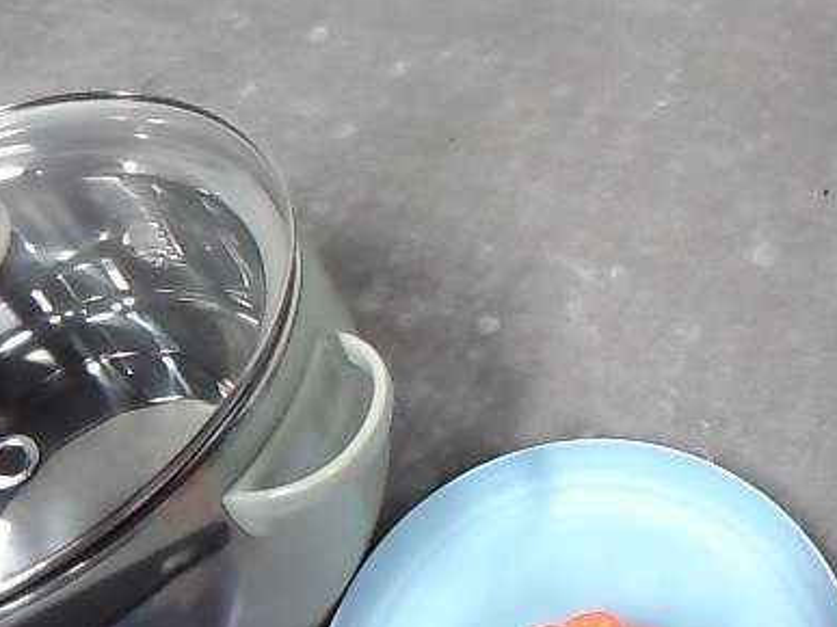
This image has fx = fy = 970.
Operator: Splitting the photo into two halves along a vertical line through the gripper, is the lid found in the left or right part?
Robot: left
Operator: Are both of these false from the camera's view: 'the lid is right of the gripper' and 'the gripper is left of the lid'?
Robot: yes
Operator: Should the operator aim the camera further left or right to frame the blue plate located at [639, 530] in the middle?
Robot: right
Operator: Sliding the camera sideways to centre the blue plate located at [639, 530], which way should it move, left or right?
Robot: right
